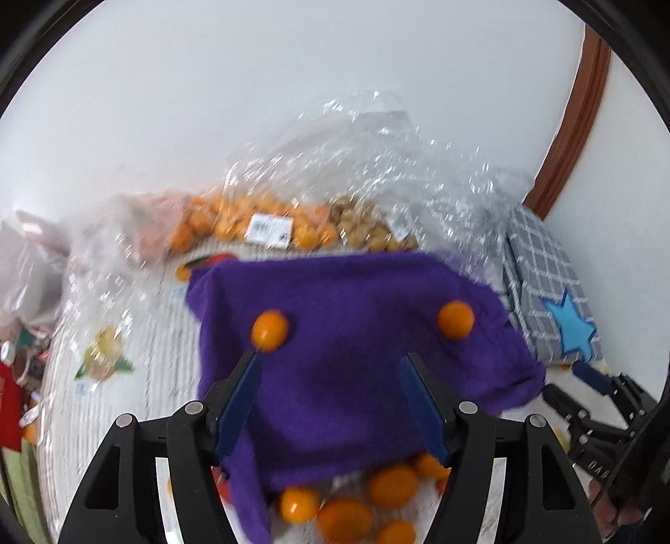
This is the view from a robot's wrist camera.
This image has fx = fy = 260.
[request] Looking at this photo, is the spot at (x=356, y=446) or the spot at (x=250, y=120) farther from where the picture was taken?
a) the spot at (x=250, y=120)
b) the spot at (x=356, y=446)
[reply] a
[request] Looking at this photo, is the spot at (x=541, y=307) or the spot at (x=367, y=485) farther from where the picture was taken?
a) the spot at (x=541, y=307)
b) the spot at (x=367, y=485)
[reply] a
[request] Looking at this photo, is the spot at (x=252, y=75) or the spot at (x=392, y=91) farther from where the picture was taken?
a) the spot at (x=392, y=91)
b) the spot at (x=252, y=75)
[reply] a
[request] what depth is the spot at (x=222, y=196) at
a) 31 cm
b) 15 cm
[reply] a
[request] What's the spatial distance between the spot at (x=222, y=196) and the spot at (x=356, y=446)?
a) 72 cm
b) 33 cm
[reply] b
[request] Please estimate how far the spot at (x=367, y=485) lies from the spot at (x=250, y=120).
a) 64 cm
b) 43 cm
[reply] b
